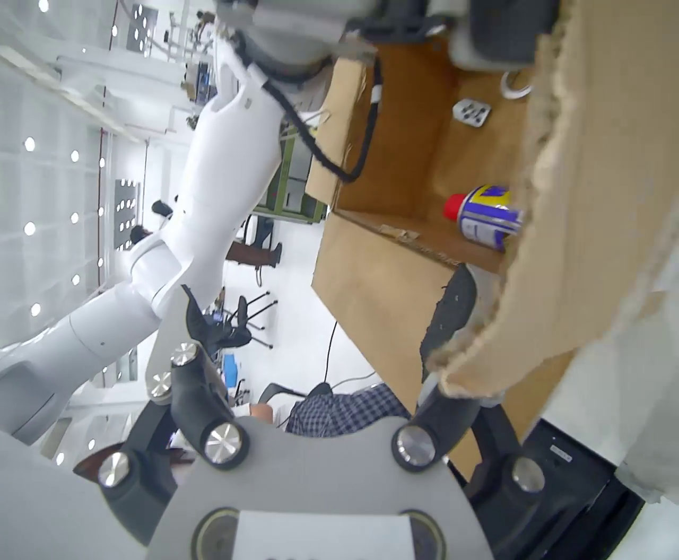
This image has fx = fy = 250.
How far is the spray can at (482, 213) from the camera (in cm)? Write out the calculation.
Actual span ≈ 6.1 cm
Endpoints: (472, 241), (494, 185)
Span in pixels = √((494 - 472)² + (241 - 185)²) = 60 px
Distance = focal length × actual span / span in pixels = 250 × 6.1 / 60 = 25.4 cm
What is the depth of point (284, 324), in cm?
285.9
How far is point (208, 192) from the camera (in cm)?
25.6
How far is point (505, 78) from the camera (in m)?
0.281
